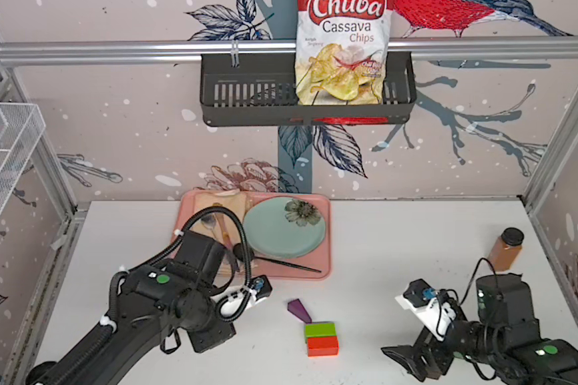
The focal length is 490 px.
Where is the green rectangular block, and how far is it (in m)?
(311, 329), 0.983 m
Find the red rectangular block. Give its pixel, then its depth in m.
(328, 346), 0.939 m
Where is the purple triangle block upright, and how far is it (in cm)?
(295, 306), 100.7 cm
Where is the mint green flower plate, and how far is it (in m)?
(284, 227), 1.165 m
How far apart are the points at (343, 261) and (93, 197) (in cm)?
66.2
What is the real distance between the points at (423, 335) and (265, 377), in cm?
34.3
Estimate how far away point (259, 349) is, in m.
0.98
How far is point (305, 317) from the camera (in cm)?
99.9
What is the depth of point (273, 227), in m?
1.17
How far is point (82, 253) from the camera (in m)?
1.14
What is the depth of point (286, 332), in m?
1.00
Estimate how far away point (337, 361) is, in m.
0.95
